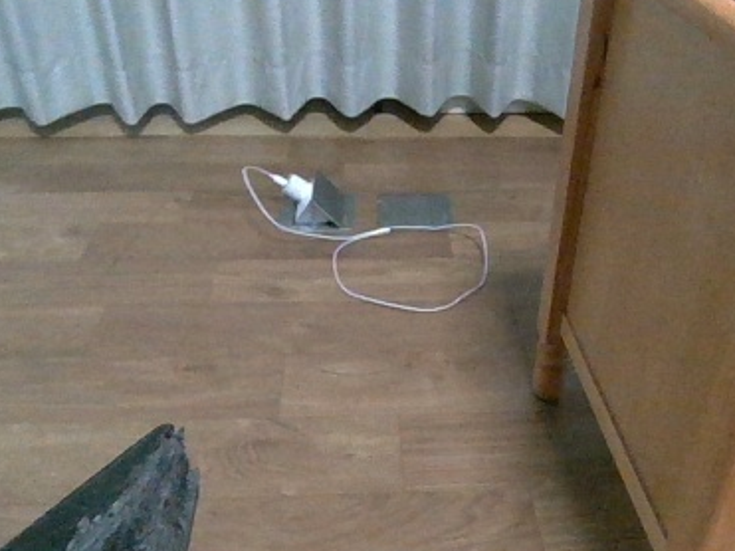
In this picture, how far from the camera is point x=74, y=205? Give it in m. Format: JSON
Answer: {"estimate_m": 1.38}
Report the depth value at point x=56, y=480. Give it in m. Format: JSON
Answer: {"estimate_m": 0.85}
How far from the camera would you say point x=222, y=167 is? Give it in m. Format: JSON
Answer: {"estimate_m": 1.52}
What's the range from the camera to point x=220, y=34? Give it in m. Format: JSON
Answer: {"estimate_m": 1.54}
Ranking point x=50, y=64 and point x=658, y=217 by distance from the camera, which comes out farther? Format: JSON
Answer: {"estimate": "point x=50, y=64"}
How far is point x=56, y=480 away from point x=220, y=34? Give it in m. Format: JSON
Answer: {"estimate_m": 0.97}
